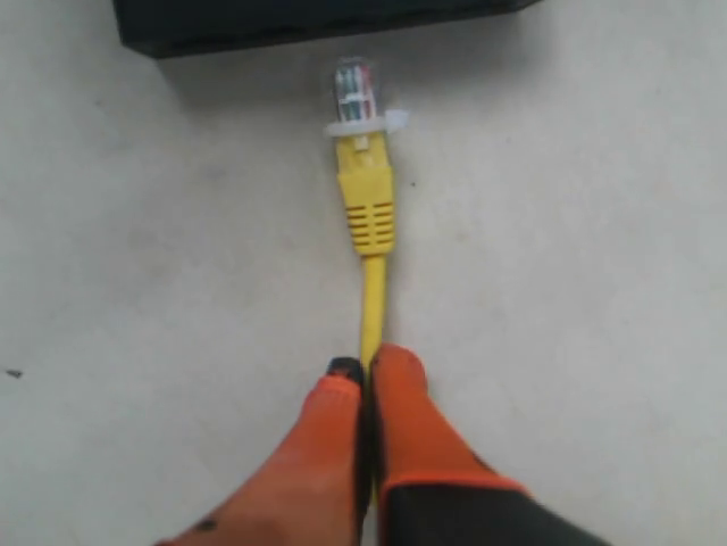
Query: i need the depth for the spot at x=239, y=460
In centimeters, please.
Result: around 14.0 centimeters
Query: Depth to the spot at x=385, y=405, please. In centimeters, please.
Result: around 9.4 centimeters
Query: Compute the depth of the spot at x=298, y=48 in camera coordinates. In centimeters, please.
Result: around 12.6 centimeters
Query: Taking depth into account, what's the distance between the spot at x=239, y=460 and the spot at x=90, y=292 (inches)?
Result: around 2.1 inches
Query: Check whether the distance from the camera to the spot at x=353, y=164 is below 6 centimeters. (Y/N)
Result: N
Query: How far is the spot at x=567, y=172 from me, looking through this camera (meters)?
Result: around 0.139 meters
